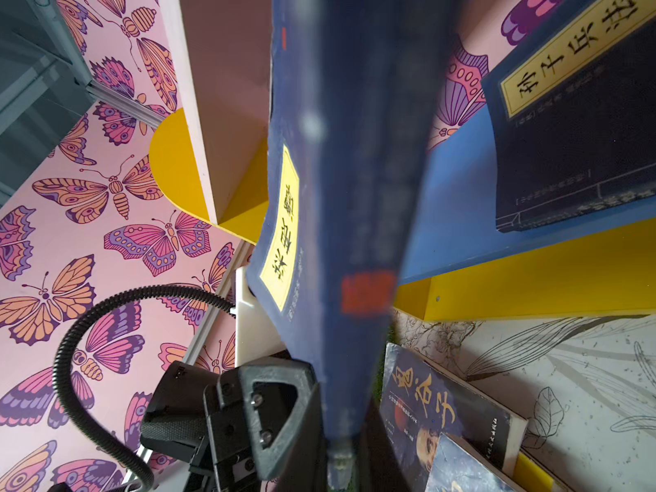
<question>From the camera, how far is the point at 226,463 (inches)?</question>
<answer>7.2</answer>
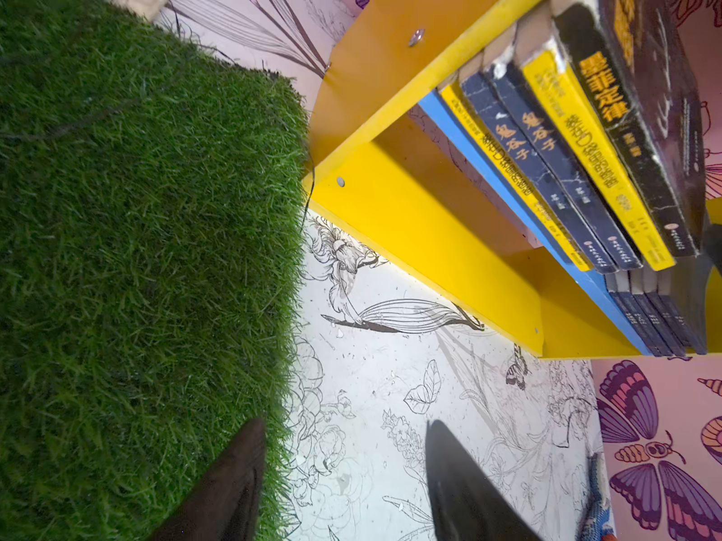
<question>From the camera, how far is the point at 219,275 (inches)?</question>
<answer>6.8</answer>
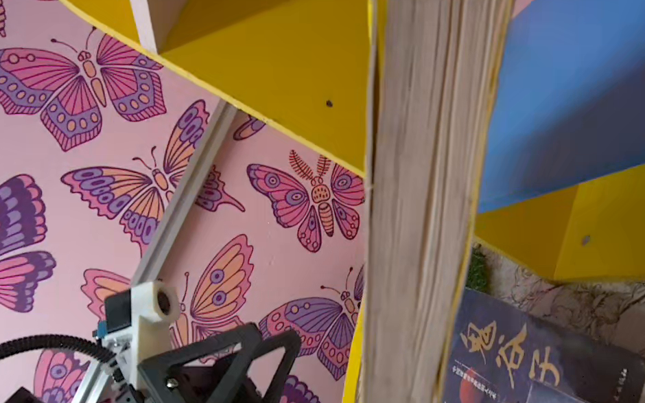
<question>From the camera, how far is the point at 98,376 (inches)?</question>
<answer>27.1</answer>
